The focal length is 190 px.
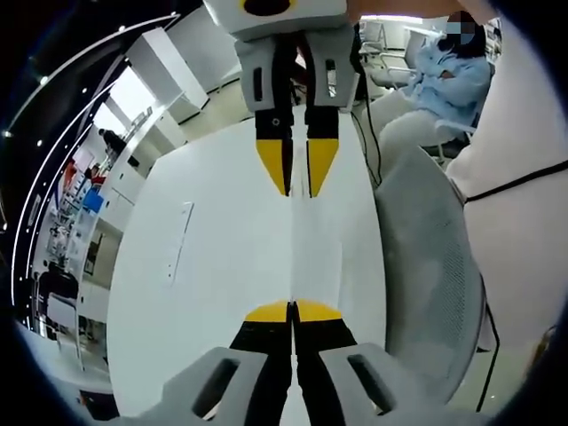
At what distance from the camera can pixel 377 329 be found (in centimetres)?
27.3

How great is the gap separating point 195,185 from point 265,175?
1.012 feet

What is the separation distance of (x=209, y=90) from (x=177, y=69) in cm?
134.2

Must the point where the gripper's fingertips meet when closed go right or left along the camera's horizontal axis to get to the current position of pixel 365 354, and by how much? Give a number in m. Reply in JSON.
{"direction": "right", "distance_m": 0.029}

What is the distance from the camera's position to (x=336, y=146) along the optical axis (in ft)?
0.379

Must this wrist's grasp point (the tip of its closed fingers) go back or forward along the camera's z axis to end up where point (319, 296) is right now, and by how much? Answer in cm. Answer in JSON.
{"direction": "forward", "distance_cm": 21.8}

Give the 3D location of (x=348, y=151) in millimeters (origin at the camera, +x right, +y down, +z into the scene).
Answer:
(169, -177, 498)

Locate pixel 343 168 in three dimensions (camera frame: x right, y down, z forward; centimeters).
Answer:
(14.3, -12.0, 47.6)

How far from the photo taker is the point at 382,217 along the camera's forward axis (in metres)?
0.383

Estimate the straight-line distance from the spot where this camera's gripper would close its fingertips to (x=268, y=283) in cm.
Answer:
28.7

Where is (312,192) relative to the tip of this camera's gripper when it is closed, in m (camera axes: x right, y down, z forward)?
(0.020, -0.066, 0.014)

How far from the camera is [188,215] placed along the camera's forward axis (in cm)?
58.9

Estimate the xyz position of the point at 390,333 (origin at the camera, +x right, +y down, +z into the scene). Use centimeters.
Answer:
(19.5, 22.9, 26.7)

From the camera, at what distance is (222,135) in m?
0.793

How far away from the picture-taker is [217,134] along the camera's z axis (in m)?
0.816

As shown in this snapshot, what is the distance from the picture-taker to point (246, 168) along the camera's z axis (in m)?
0.602

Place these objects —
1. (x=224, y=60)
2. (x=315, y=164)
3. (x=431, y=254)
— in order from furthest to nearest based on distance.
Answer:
(x=224, y=60) → (x=431, y=254) → (x=315, y=164)

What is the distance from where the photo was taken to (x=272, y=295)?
37.3cm

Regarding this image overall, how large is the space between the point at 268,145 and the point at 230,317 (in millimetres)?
398

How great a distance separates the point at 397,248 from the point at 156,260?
73.5 cm

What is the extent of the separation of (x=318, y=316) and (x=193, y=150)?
96.8 centimetres

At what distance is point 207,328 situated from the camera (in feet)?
1.218

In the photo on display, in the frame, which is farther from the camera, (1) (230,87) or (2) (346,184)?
(1) (230,87)

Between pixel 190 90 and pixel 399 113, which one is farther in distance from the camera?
pixel 190 90

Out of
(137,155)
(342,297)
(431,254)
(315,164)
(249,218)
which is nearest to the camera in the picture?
(315,164)

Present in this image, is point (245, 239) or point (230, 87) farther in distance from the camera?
point (230, 87)

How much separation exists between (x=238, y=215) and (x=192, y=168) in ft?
1.381
